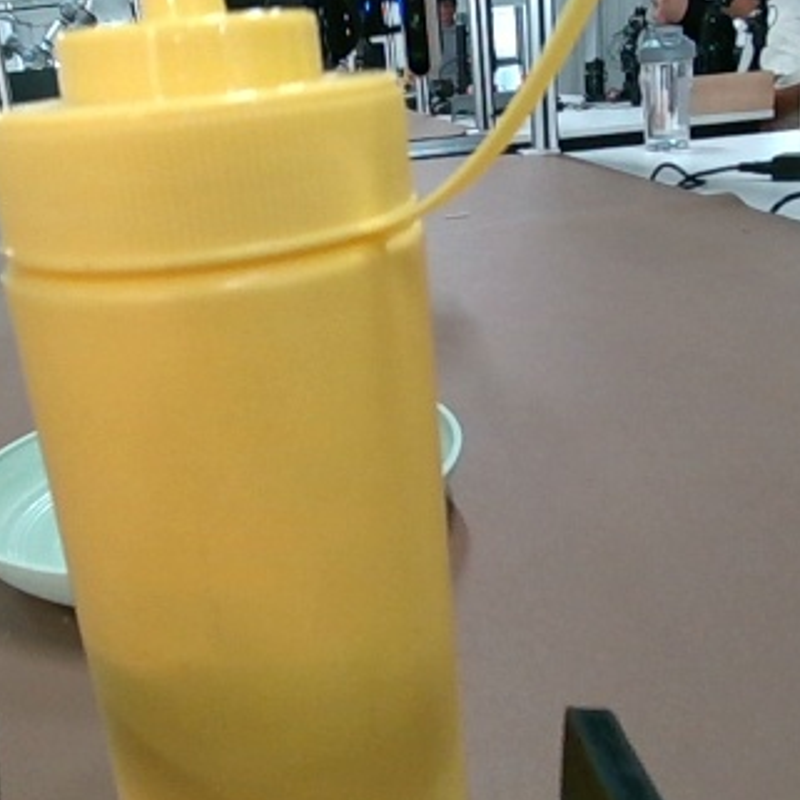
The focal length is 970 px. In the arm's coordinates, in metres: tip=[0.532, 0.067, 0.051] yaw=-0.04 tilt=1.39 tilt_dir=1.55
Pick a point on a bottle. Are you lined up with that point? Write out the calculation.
Bottle: at (223, 322)
Where the gripper would land, going straight down: (288, 729)
Offset right in the picture: about 0.003 m
Offset up in the picture: about -0.021 m, after correcting for the viewing angle (in raw pixels, the point is above the landing spot)
Picture right, in the arm's axes = (cos(yaw), sin(yaw)) = (cos(-0.04), sin(-0.04)) = (0.999, -0.040)
Picture up, in the arm's axes = (-sin(yaw), cos(yaw)) = (0.040, 0.999)
Move = offset right * picture right + offset up * picture up = 0.003 * (0.999, -0.040) + (-0.021) * (0.040, 0.999) = (0.002, -0.021) m
Goal = tip + move = (0.532, 0.067) + (0.002, -0.021) = (0.534, 0.046) m
Distance to move = sqrt(0.002^2 + (-0.021)^2) = 0.021 m
Lined up (within 0.02 m)? 0.021 >= 0.02, so no
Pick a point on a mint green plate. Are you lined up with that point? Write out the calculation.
Mint green plate: at (1, 512)
Where the gripper would land, going straight down: (288, 729)
Offset right in the picture: about -0.128 m
Offset up in the picture: about 0.208 m
Picture right, in the arm's axes = (cos(yaw), sin(yaw)) = (cos(-0.04), sin(-0.04)) = (0.999, -0.040)
Picture up, in the arm's axes = (-sin(yaw), cos(yaw)) = (0.040, 0.999)
Move = offset right * picture right + offset up * picture up = -0.128 * (0.999, -0.040) + 0.208 * (0.040, 0.999) = (-0.120, 0.213) m
Goal = tip + move = (0.532, 0.067) + (-0.120, 0.213) = (0.412, 0.280) m
Distance to move = sqrt((-0.120)^2 + 0.213^2) = 0.244 m
Lined up (within 0.02 m)? 0.244 >= 0.02, so no
